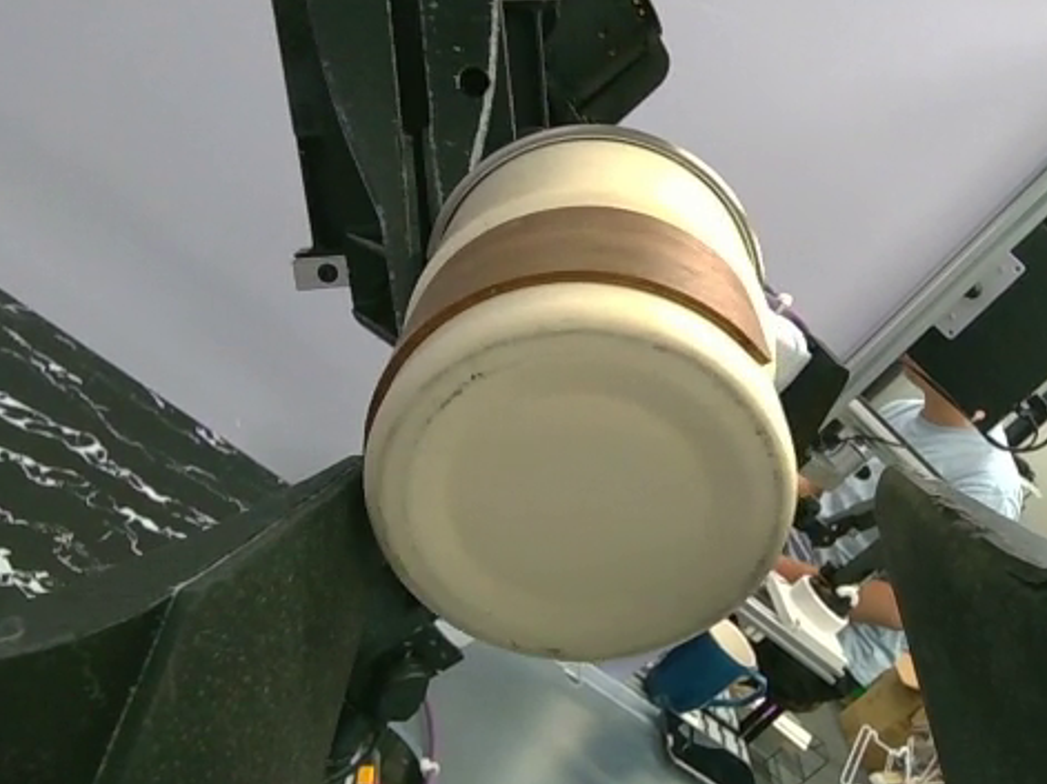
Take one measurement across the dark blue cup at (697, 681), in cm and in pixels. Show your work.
Real size ≈ 12.5 cm
Opposite edges: (654, 703), (751, 655)
Size in pixels = sqrt((751 - 654)^2 + (703 - 655)^2) = 108 px
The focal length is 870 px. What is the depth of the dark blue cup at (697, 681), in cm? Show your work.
Distance = focal length * real size / size in pixels = 870 * 12.5 / 108 = 100.7 cm
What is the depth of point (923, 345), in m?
0.998
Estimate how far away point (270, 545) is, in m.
0.099
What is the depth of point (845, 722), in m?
3.841
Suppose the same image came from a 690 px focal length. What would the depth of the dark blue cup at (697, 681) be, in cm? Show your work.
Distance = focal length * real size / size in pixels = 690 * 12.5 / 108 = 79.9 cm
